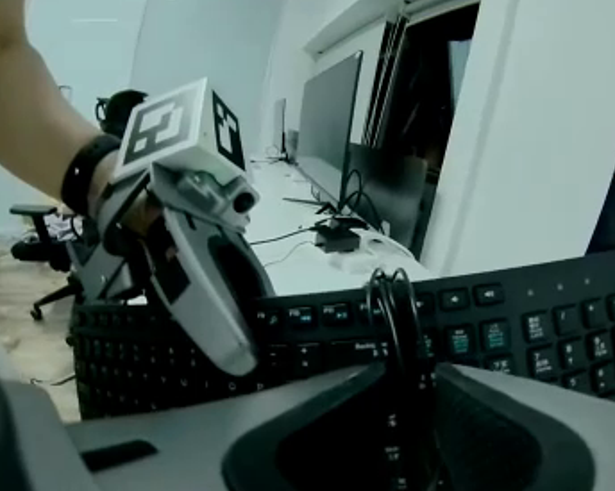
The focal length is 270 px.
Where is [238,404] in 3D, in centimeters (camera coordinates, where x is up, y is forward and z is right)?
(-4.7, 7.9, -2.3)

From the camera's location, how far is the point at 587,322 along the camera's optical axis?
3.54 inches

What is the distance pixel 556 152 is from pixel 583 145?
0.054m

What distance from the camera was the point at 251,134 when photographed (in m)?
2.488

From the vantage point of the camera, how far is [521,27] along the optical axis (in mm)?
355

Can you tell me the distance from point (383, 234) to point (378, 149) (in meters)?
0.261

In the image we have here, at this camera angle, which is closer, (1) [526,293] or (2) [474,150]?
(1) [526,293]

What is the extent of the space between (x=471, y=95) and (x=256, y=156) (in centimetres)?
199.9

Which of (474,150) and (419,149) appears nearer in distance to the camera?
(474,150)

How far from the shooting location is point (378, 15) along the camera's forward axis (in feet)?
3.972

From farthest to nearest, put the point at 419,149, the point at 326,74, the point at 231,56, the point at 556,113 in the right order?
the point at 231,56, the point at 419,149, the point at 326,74, the point at 556,113

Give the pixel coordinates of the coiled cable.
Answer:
(397, 320)

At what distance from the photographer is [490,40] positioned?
0.424m

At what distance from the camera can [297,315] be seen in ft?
0.509

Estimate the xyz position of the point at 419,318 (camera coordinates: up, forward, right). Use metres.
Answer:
(-0.038, 0.124, 0.054)

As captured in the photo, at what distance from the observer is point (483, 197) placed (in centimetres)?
50.9

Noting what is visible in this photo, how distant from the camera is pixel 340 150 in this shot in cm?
61.6

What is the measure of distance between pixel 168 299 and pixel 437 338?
144 millimetres
